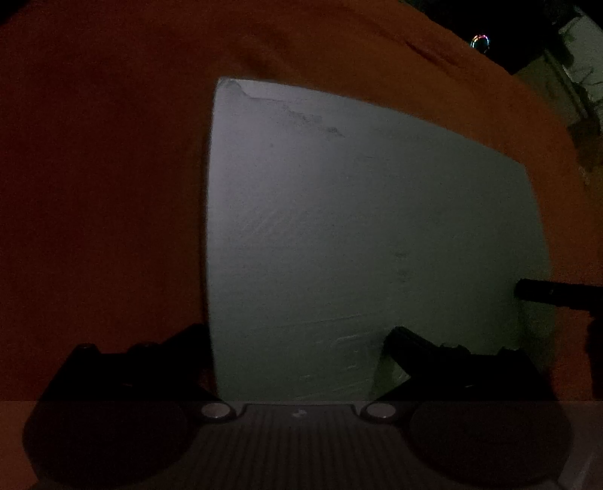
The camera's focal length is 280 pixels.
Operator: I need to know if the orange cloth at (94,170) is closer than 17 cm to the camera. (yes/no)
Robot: yes
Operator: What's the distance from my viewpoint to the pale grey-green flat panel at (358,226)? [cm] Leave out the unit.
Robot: 13.3
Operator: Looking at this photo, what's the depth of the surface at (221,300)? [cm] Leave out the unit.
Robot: 10.9
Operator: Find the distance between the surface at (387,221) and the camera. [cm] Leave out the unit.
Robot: 13.9
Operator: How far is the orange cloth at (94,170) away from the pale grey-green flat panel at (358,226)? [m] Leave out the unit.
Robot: 0.145
